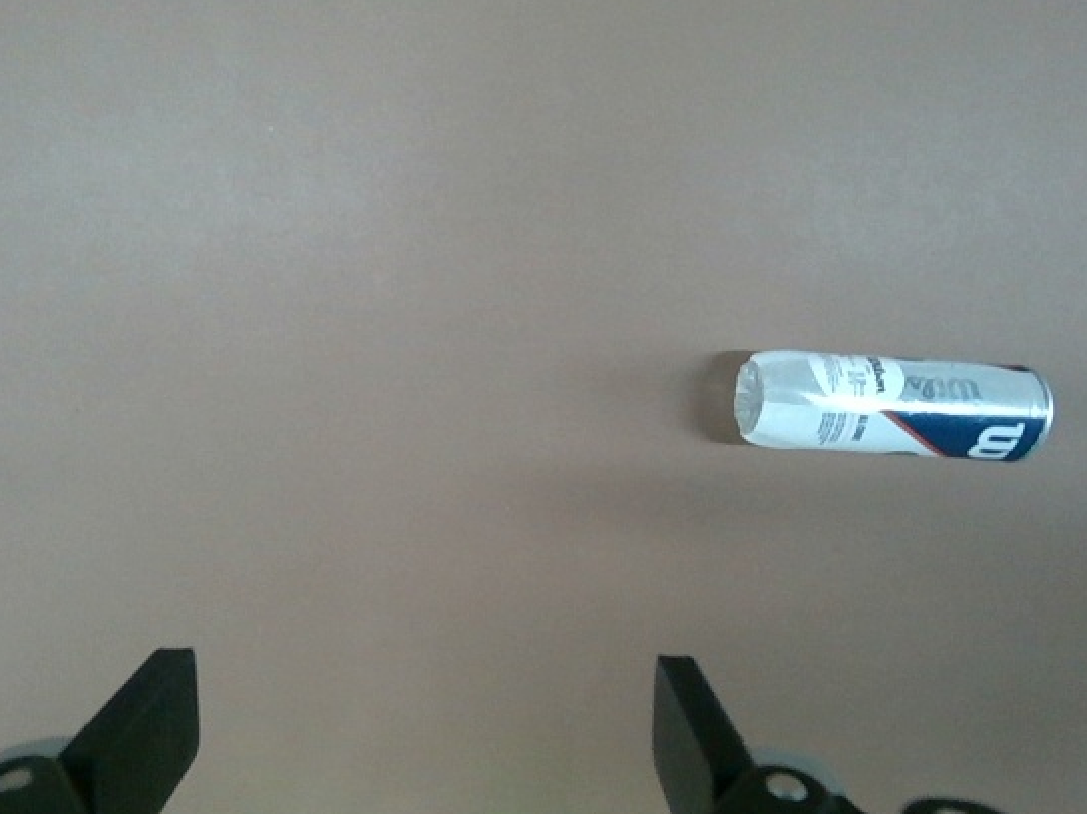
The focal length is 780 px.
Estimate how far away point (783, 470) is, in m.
0.643
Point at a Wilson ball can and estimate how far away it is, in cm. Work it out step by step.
Location: (801, 399)
Edge pixels: (734, 396), (1051, 415)
Size in the image = sqrt((1051 - 734)^2 + (415 - 396)^2) = 318 px
True size: about 22.4 cm
Depth = focal length * true size / size in the image = 780 * 22.4 / 318 = 54.9 cm
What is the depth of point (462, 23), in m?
0.577
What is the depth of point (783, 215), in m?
0.607
